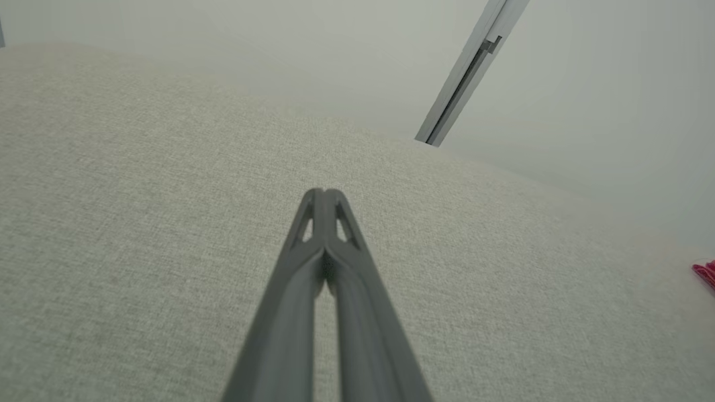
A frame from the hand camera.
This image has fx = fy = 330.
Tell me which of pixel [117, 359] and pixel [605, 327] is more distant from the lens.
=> Pixel [605, 327]
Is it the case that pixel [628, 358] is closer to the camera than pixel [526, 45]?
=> Yes
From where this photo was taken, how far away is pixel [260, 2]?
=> Approximately 595 millimeters
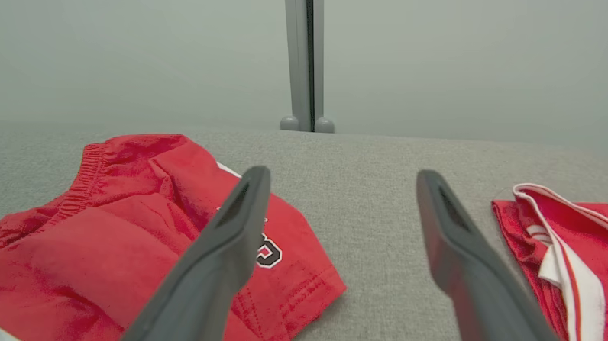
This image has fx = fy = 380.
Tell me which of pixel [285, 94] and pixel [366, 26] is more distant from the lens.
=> Pixel [285, 94]
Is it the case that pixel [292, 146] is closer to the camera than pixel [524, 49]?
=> Yes
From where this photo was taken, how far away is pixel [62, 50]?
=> Approximately 778 millimeters
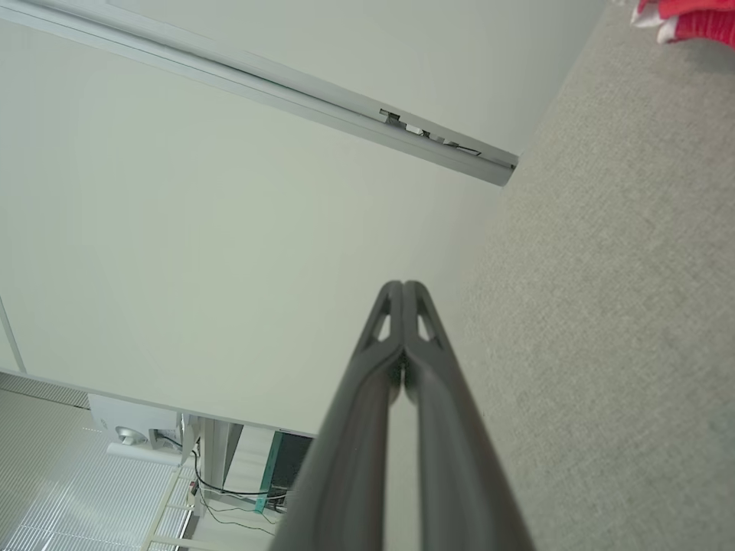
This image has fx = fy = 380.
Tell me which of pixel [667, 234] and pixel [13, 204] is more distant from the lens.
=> Pixel [13, 204]
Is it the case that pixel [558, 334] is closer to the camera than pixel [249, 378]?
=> Yes
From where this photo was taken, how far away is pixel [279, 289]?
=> Approximately 897 millimeters
